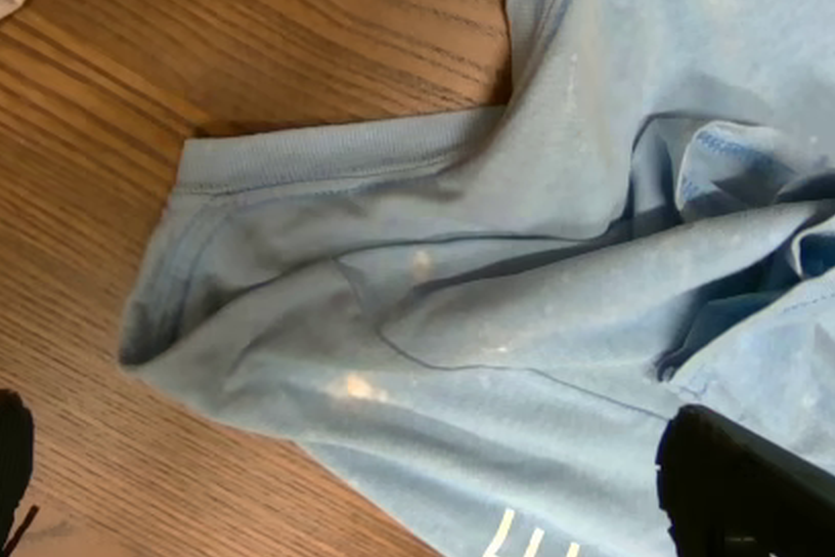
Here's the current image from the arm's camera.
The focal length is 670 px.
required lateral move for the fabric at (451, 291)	right
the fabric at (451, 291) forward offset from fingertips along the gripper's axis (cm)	11.2
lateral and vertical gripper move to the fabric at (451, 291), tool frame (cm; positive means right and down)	(3.4, 5.3)
